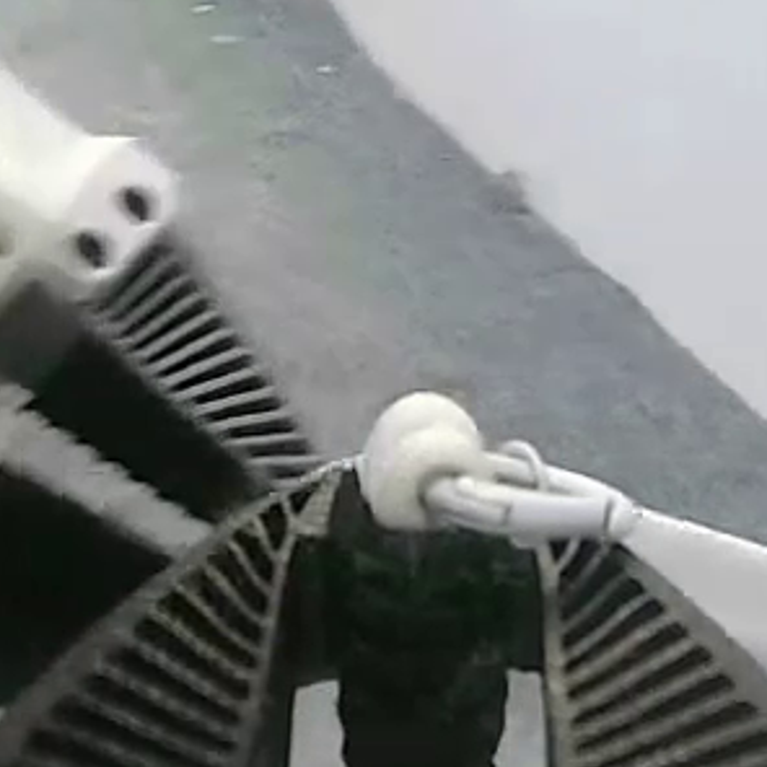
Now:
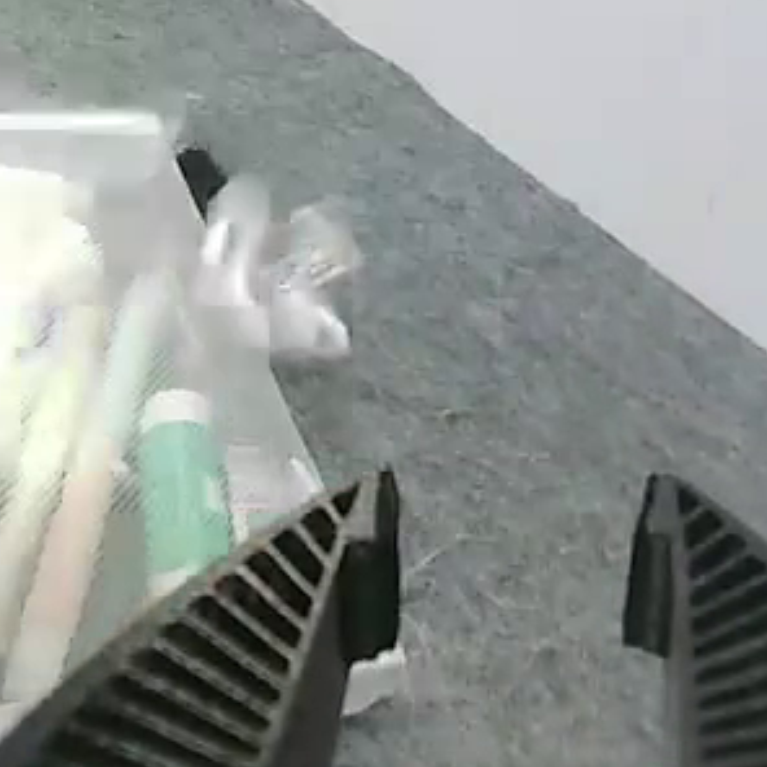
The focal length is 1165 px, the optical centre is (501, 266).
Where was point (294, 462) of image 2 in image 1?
hidden
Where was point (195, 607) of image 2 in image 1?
on the gripper
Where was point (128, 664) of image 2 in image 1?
on the gripper
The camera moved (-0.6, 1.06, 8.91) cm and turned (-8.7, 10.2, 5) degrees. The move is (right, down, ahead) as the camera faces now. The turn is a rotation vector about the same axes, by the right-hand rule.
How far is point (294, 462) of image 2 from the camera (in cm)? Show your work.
In image 1: hidden, so can't triangulate
Estimated depth: about 32.7 cm
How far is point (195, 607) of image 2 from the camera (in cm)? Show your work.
In image 1: it moves with the camera, so can't triangulate
Estimated depth: about 11.8 cm
